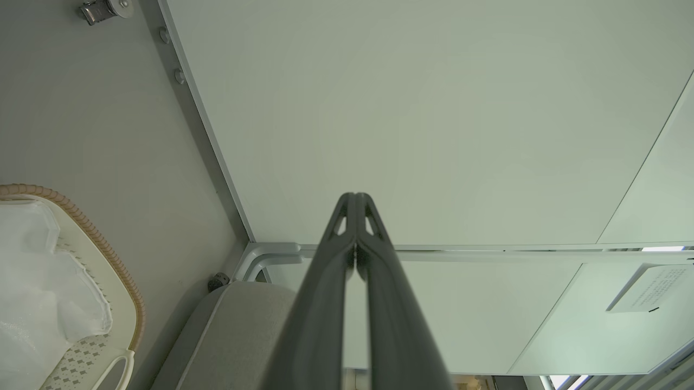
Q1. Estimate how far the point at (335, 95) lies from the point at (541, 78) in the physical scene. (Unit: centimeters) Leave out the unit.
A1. 43.8

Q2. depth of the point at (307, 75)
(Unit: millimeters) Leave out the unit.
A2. 591

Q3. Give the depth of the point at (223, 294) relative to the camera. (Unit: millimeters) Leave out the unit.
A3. 672

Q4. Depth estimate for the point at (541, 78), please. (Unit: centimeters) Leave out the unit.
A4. 54.2

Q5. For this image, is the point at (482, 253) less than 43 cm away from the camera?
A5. No.

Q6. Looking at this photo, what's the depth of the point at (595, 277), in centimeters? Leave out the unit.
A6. 88.6

